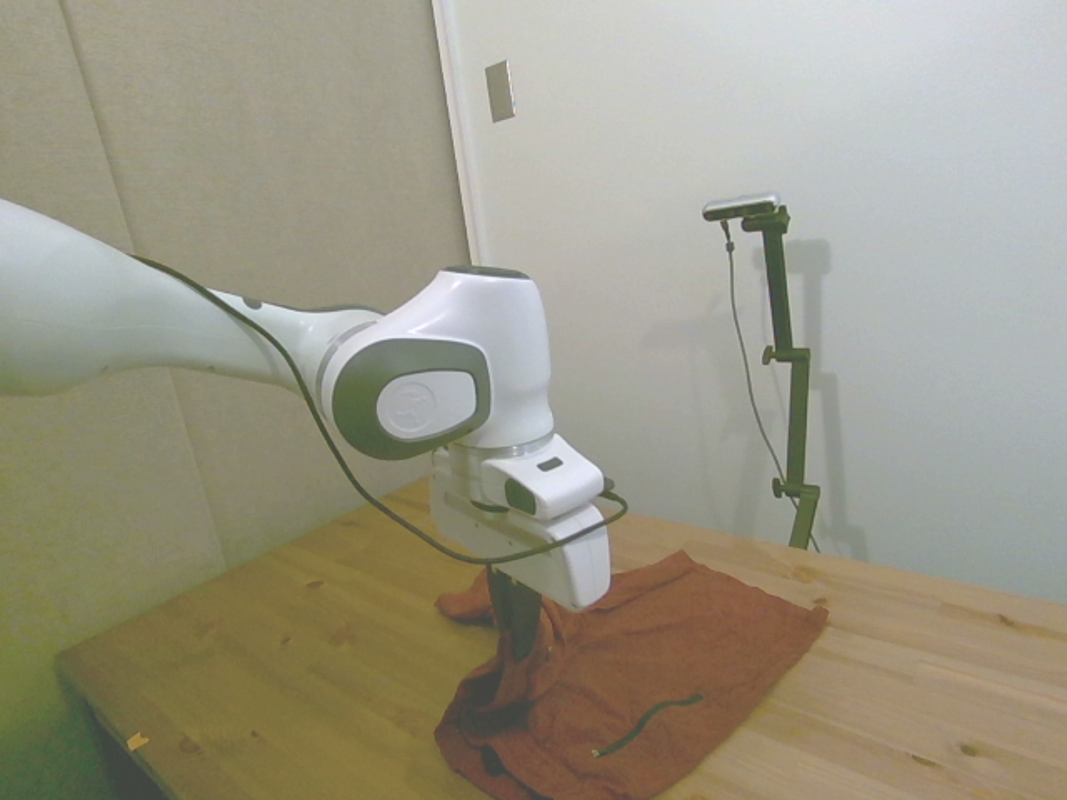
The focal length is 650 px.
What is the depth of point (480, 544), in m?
0.572
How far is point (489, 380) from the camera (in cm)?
46.5
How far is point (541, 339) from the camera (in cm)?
49.3
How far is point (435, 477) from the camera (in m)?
0.600
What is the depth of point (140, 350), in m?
0.422
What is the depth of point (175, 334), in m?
0.451
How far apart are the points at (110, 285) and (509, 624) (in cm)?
40.8
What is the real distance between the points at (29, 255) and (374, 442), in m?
0.208
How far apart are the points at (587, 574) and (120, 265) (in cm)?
36.6
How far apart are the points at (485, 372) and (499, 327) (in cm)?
3.5
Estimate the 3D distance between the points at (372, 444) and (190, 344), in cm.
15.4
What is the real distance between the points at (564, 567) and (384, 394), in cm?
18.9
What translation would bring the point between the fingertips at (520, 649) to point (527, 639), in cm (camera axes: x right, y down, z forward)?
0.6, -1.5, -1.5
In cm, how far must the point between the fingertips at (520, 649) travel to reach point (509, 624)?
3.3
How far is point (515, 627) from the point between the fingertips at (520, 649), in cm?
3.7
